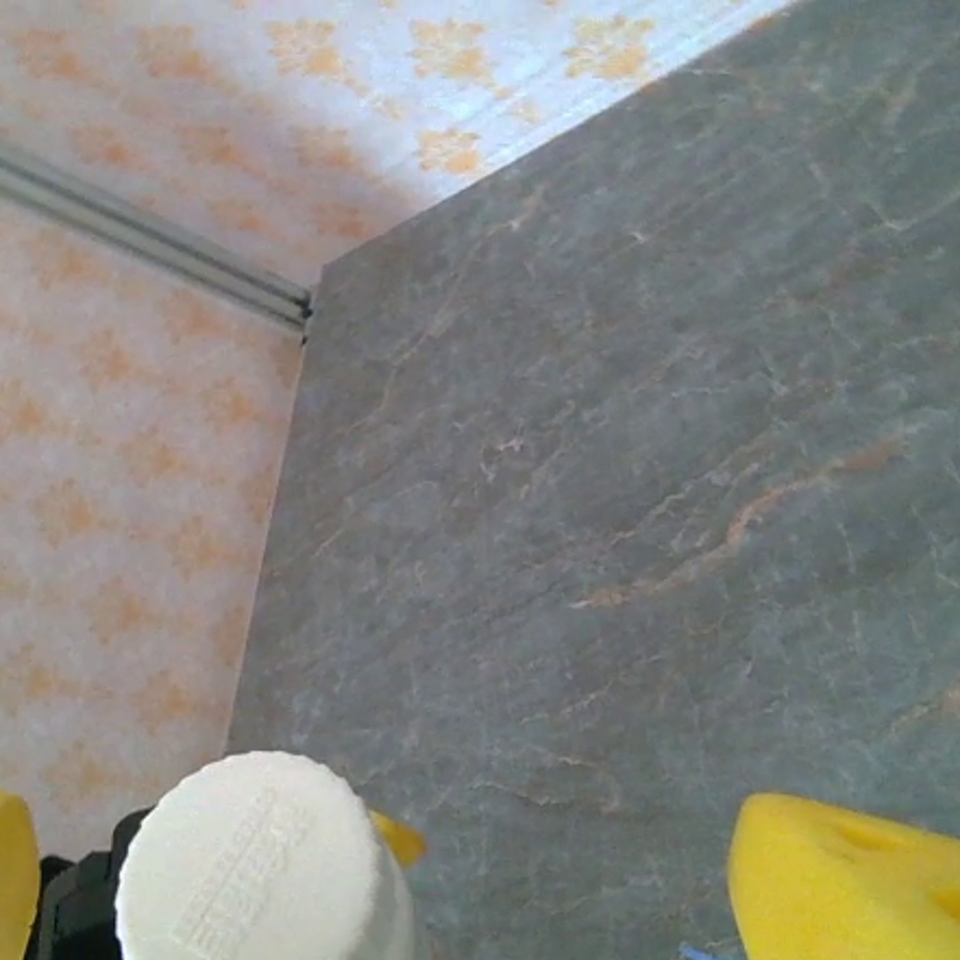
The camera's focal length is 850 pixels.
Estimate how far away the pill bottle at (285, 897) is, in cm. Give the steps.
Real span ≈ 4.5 cm
Edges: (118, 897), (412, 897)
Span in the image = 412 - 118 = 294 px
Distance from the camera = focal length * real span / span in the image = 850 * 4.5 / 294 = 13.0 cm
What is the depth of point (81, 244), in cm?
75.3
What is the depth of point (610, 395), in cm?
46.9
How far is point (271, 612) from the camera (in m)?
0.711
